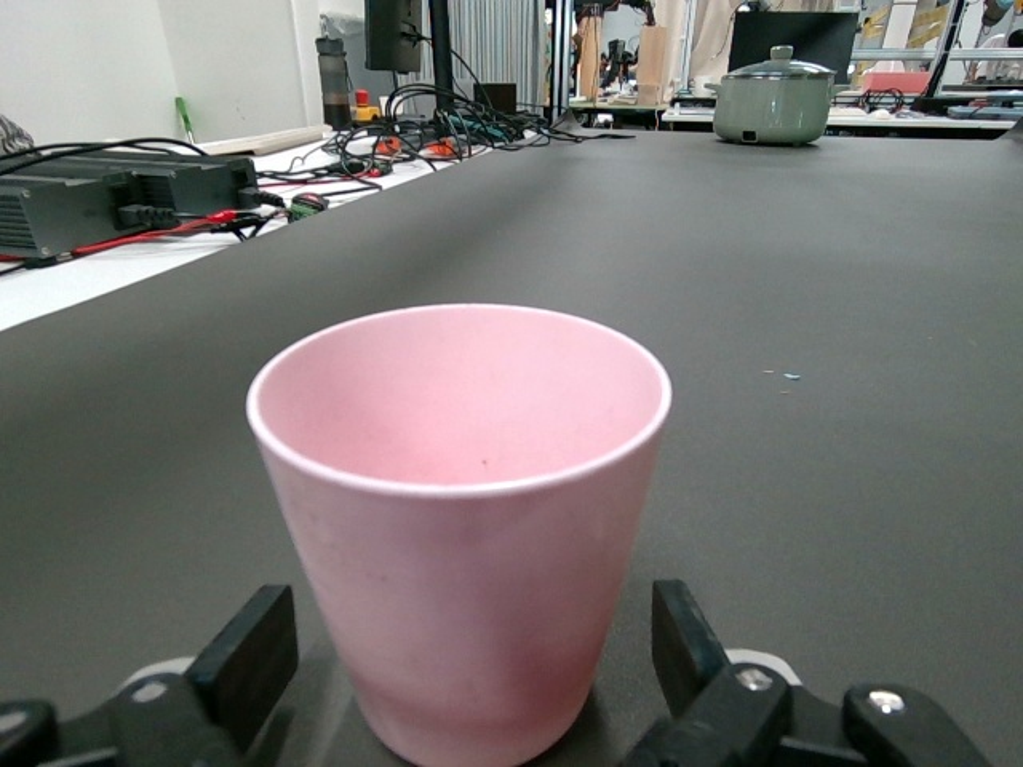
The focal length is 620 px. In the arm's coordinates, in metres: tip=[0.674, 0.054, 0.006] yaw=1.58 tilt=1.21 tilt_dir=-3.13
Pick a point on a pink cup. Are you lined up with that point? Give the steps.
Pink cup: at (459, 454)
Going straight down, the gripper lands at: (478, 627)
Gap right in the image ~ -0.003 m
Gap up in the image ~ 0.011 m
Image right, in the arm's axes = (cos(yaw), sin(yaw)) = (cos(1.58), sin(1.58)) = (-0.009, 1.000)
Image up, in the arm's axes = (-sin(yaw), cos(yaw)) = (-1.000, -0.009)
Move = gap right * image right + gap up * image up = -0.003 * (-0.009, 1.000) + 0.011 * (-1.000, -0.009) = (-0.011, -0.003) m
New position = tip + move = (0.674, 0.054) + (-0.011, -0.003) = (0.663, 0.051) m
Distance to move = sqrt((-0.011)**2 + (-0.003)**2) = 0.011 m
Lined up (within 0.02 m)? 0.011 < 0.02, so yes
